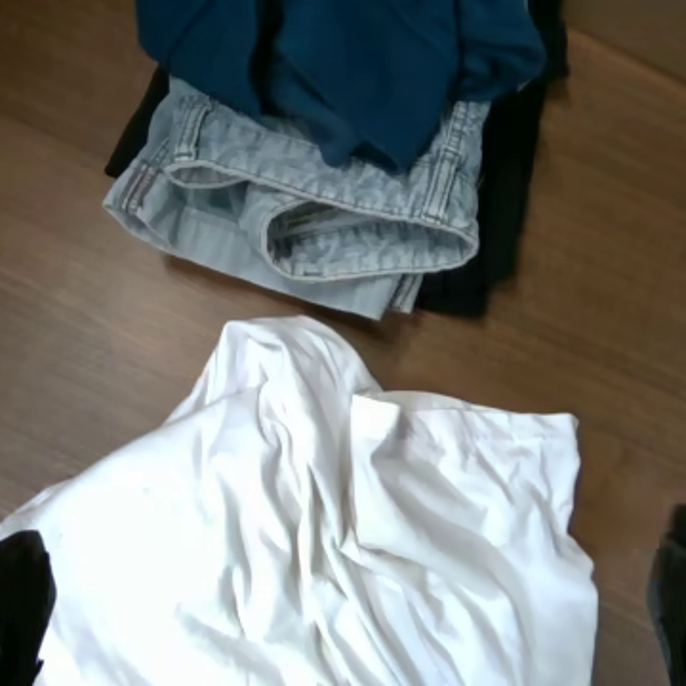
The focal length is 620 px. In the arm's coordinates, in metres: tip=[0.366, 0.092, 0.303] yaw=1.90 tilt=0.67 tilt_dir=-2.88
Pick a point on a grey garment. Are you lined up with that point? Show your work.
Grey garment: at (229, 193)
Spot straight below the gripper: (327, 499)
Gap right in the image ≈ -0.064 m
Gap up in the image ≈ 0.185 m
Image right, in the arm's axes = (cos(yaw), sin(yaw)) = (cos(1.90), sin(1.90)) = (-0.323, 0.946)
Image up, in the arm's axes = (-sin(yaw), cos(yaw)) = (-0.946, -0.323)
Move = gap right × image right + gap up × image up = -0.064 × (-0.323, 0.946) + 0.185 × (-0.946, -0.323) = (-0.154, -0.120) m
Goal = tip + move = (0.366, 0.092) + (-0.154, -0.120) = (0.212, -0.028) m
Distance to move = √((-0.154)² + (-0.120)²) = 0.195 m
Lined up (within 0.02 m)? 0.195 ≥ 0.02, so no
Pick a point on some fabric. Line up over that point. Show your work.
Fabric: at (313, 540)
Spot straight below the gripper: (327, 499)
Gap right in the image ≈ -0.008 m
Gap up in the image ≈ -0.023 m
Image right, in the arm's axes = (cos(yaw), sin(yaw)) = (cos(1.90), sin(1.90)) = (-0.323, 0.946)
Image up, in the arm's axes = (-sin(yaw), cos(yaw)) = (-0.946, -0.323)
Move = gap right × image right + gap up × image up = -0.008 × (-0.323, 0.946) + (-0.023) × (-0.946, -0.323) = (0.024, 0.000) m
Goal = tip + move = (0.366, 0.092) + (0.024, 0.000) = (0.390, 0.092) m
Distance to move = √(0.024² + 0.000²) = 0.024 m
Lined up already (within 0.02 m)? 0.024 ≥ 0.02, so no
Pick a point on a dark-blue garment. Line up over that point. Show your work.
Dark-blue garment: at (347, 65)
Spot straight below the gripper: (327, 499)
Gap right in the image ≈ 0.007 m
Gap up in the image ≈ 0.237 m
Image right, in the arm's axes = (cos(yaw), sin(yaw)) = (cos(1.90), sin(1.90)) = (-0.323, 0.946)
Image up, in the arm's axes = (-sin(yaw), cos(yaw)) = (-0.946, -0.323)
Move = gap right × image right + gap up × image up = 0.007 × (-0.323, 0.946) + 0.237 × (-0.946, -0.323) = (-0.226, -0.070) m
Goal = tip + move = (0.366, 0.092) + (-0.226, -0.070) = (0.140, 0.022) m
Distance to move = √((-0.226)² + (-0.070)²) = 0.237 m
Lined up already (within 0.02 m)? 0.237 ≥ 0.02, so no
